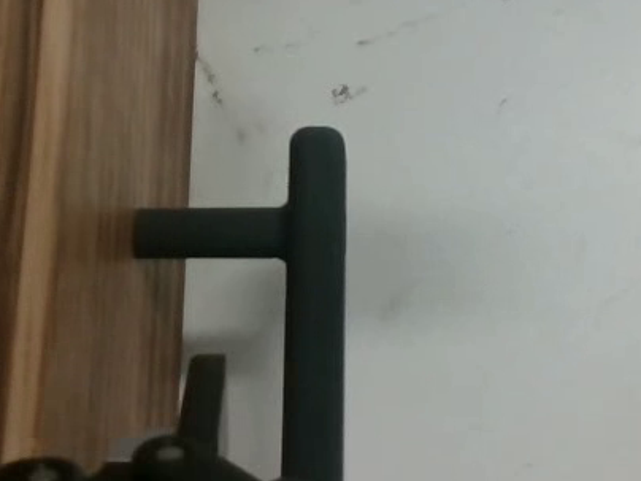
camera depth of the point at (633, 165) (centimetres): 31
depth to the point at (333, 307) (centimetres): 24
farther target (the point at (19, 454), the point at (533, 118)): point at (533, 118)
closer to camera (the point at (327, 264) vs the point at (327, 81)): point at (327, 264)
distance camera to the point at (275, 343) (centimetres): 31
distance between the point at (633, 165) and the point at (333, 307) (centimetres): 12
